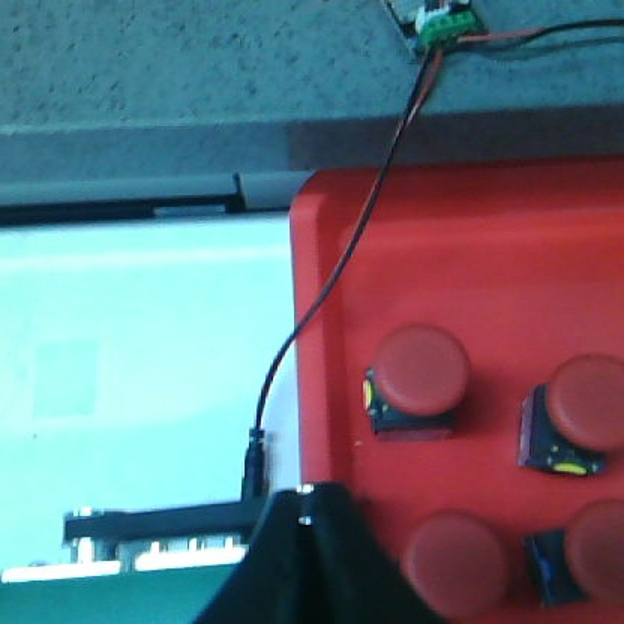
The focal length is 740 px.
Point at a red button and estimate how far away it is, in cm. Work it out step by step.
Pixel: (422, 366)
Edge pixels: (372, 370), (468, 370)
Span in pixels = 468 - 372 = 96 px
Actual span ~ 3.7 cm
Distance from the camera = focal length * actual span / span in pixels = 740 * 3.7 / 96 = 28.5 cm
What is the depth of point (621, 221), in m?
0.387
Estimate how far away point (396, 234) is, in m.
0.390
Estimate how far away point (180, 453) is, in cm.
35.7
